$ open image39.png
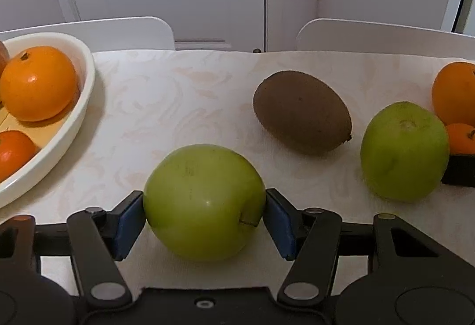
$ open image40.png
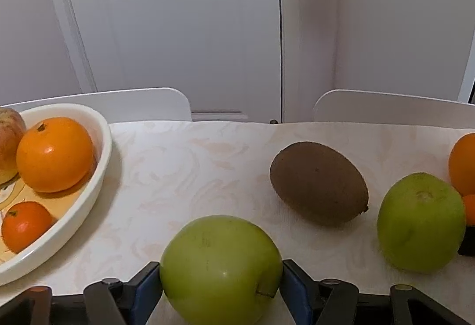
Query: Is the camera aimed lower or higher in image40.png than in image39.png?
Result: higher
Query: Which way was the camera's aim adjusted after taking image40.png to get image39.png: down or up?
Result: down
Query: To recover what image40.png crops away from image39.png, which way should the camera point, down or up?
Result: down
